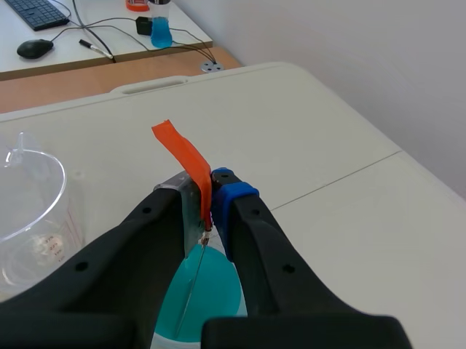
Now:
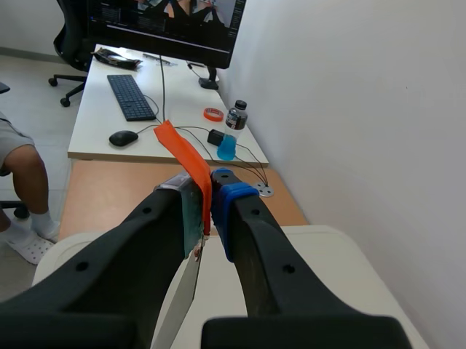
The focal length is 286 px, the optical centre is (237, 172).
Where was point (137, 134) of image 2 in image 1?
[51, 41]
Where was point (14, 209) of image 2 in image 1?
out of view
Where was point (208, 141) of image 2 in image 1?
[138, 32]
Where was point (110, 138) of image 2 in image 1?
[18, 51]
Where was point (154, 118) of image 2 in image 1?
[67, 20]
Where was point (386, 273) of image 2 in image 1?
[348, 104]
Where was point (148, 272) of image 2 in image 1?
on the gripper
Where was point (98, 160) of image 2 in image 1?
[14, 79]
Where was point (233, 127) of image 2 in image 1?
[157, 3]
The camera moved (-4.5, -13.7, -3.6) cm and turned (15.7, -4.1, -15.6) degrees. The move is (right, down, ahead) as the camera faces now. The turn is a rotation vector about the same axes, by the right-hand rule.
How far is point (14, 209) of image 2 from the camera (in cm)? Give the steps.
In image 1: out of view, so can't triangulate
Depth ≈ 137.7 cm
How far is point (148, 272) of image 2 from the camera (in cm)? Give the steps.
In image 1: it moves with the camera, so can't triangulate
Depth ≈ 8.4 cm
